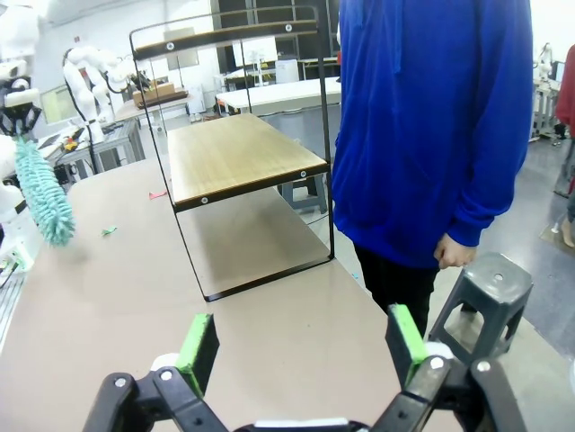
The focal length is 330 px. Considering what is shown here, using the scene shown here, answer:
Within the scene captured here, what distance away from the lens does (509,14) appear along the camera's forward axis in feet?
0.987

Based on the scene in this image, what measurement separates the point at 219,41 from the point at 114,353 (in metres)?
0.406

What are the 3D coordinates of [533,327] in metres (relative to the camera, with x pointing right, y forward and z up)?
(1.091, 1.091, -0.462)

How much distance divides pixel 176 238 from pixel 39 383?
0.367 metres

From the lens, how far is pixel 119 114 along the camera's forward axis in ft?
6.887

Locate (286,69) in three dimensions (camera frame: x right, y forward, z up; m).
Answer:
(-0.036, 5.309, 2.721)

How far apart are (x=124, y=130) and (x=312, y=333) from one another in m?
2.365

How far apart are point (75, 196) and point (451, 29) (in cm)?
105.1

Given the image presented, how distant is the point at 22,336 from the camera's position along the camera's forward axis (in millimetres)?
388

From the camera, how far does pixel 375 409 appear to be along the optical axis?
28.4 cm

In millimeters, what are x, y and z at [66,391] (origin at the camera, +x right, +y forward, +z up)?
(-292, 312, -220)

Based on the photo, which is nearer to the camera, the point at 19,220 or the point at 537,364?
the point at 19,220

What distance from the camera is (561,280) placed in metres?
1.266

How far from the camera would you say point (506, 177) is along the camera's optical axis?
414 mm

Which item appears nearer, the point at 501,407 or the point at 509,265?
the point at 501,407

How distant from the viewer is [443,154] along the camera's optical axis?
470mm

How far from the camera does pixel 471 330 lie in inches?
45.21

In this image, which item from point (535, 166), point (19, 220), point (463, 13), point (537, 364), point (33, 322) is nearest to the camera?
point (463, 13)

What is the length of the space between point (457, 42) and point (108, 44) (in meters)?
6.238

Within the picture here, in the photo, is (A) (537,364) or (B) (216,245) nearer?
(B) (216,245)

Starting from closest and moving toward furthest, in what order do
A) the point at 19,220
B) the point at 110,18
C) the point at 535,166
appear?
the point at 19,220
the point at 535,166
the point at 110,18

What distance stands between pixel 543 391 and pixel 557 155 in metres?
3.054

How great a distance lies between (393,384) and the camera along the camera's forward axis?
305 millimetres
